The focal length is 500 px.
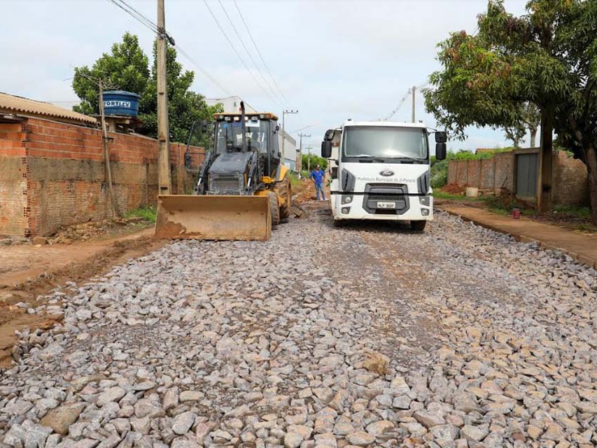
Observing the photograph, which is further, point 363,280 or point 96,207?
point 96,207

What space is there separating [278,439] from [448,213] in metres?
14.9

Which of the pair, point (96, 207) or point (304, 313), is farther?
point (96, 207)

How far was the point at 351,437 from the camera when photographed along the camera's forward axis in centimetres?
296

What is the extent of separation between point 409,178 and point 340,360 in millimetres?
7778

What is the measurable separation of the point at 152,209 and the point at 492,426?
13855 mm

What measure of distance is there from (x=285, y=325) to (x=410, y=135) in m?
7.83

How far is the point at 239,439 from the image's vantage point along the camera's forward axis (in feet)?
9.71

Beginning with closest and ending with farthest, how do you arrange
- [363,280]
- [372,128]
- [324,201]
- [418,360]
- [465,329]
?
[418,360] < [465,329] < [363,280] < [372,128] < [324,201]

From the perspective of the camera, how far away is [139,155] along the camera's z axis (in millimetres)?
14911

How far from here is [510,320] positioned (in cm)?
510

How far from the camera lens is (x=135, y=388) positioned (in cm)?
350

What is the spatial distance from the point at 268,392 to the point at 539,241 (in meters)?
8.04

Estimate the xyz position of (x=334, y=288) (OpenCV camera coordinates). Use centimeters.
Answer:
(45, 79, 615)

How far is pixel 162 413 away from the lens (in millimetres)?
3220

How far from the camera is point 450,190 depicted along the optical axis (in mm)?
29694

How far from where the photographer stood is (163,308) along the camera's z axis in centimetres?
525

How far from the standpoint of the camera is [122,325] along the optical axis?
478 centimetres

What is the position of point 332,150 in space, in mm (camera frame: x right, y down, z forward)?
(961, -2048, 13970)

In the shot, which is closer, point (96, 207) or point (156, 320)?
point (156, 320)

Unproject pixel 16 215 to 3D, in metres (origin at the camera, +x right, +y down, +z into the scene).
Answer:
(-5.67, -0.18, 10.03)

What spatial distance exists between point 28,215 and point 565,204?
17379 millimetres

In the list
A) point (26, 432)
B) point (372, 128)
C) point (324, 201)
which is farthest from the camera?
point (324, 201)
